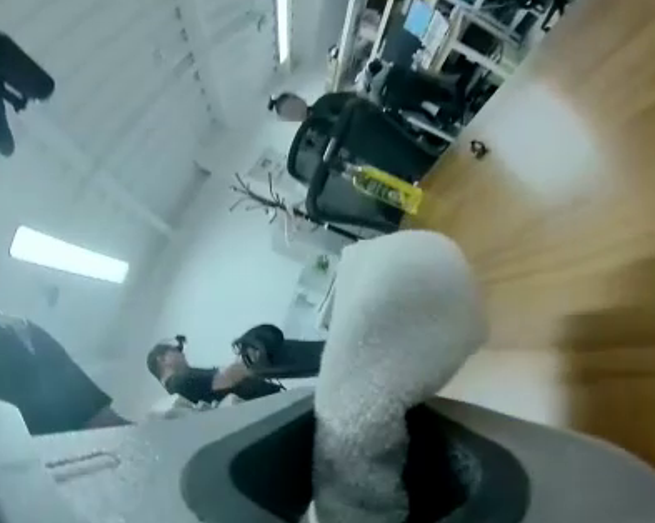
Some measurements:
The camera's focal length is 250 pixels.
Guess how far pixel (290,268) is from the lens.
2.94m
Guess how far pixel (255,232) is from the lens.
3.02m
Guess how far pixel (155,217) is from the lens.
2.59m
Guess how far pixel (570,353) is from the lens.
0.09m
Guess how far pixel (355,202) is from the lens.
1.01m
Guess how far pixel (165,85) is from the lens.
1.99m
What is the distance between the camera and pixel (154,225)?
2.65m
